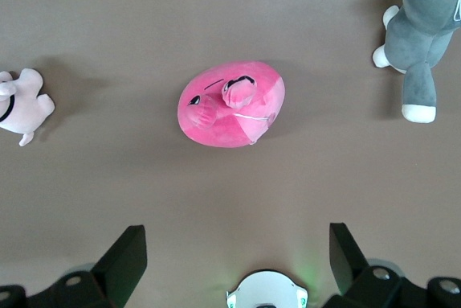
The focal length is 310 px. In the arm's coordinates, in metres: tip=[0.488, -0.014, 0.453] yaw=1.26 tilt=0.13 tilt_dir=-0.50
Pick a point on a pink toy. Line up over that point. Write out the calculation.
Pink toy: at (230, 103)
Spot straight below the gripper: (254, 105)
Offset right in the picture ≈ -0.031 m
Offset up in the picture ≈ 0.012 m
Picture right, in the arm's axes = (cos(yaw), sin(yaw)) = (cos(1.26), sin(1.26)) = (0.306, 0.952)
Picture up, in the arm's axes = (-sin(yaw), cos(yaw)) = (-0.952, 0.306)
Move = offset right · picture right + offset up · picture up = -0.031 · (0.306, 0.952) + 0.012 · (-0.952, 0.306) = (-0.021, -0.026) m
Goal = tip + move = (0.488, -0.014) + (-0.021, -0.026) = (0.467, -0.040) m
Length of the move = √((-0.021)² + (-0.026)²) = 0.033 m
Lined up already (within 0.02 m)? 0.033 ≥ 0.02, so no
